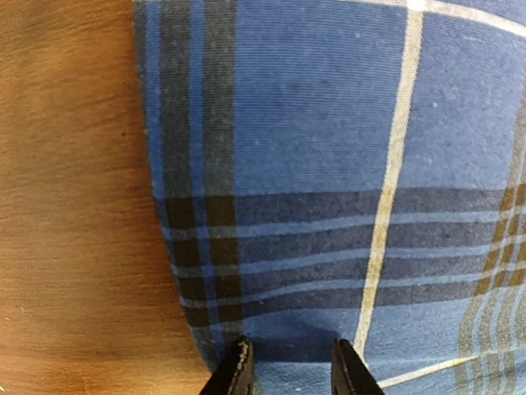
Operator: State whether the cloth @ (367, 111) appears left or right of the gripper.
Robot: Right.
Operator: Along the tool's pointing axis, how far past the tip is the cloth? Roughly is fine.
Robot: 10 mm.
Operator: To point my fingers straight at the cloth, up or down in my image?
Robot: Up.
